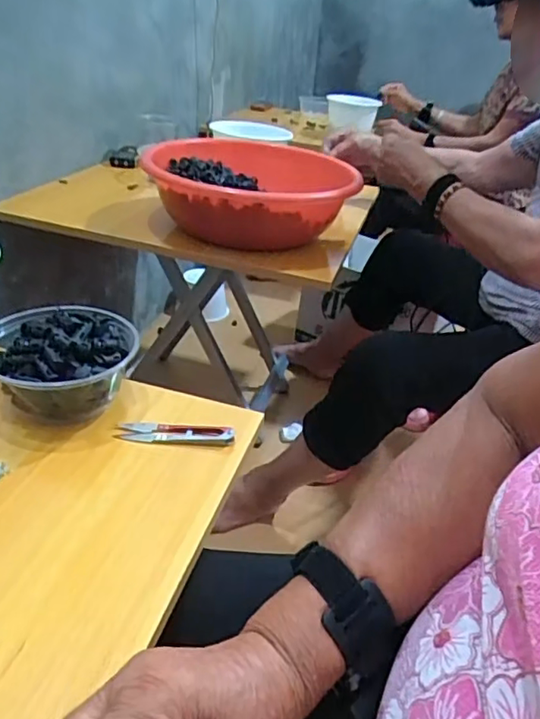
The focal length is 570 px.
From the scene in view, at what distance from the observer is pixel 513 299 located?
0.954 meters

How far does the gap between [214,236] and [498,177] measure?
63.8 cm

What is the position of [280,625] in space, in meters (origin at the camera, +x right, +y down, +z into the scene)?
(0.006, 0.139, 0.297)

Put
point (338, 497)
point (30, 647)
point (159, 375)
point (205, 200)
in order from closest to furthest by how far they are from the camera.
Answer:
point (30, 647) < point (205, 200) < point (338, 497) < point (159, 375)

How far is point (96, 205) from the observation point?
103.9 cm

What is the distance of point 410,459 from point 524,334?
665 millimetres

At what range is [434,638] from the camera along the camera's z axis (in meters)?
0.269

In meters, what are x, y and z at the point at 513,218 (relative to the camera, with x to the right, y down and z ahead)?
(0.336, -0.194, 0.803)

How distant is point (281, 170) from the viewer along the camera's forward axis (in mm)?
1084

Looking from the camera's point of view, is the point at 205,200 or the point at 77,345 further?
the point at 205,200

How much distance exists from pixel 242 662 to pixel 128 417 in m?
0.287

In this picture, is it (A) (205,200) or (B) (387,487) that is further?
(A) (205,200)

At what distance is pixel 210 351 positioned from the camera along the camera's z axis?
1.273 meters

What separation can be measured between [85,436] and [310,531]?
2.296 ft

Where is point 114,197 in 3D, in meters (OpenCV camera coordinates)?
(-0.289, -0.299, 1.066)

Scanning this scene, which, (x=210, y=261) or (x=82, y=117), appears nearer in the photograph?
(x=210, y=261)

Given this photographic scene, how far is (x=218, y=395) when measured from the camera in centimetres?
150.1

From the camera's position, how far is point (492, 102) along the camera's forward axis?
74.19 inches

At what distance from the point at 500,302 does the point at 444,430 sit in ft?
2.348

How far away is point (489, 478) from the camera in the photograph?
322 millimetres

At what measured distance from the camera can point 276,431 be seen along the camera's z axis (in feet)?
4.398

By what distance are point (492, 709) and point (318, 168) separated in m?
0.932

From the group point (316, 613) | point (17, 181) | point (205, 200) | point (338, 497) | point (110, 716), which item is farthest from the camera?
point (338, 497)
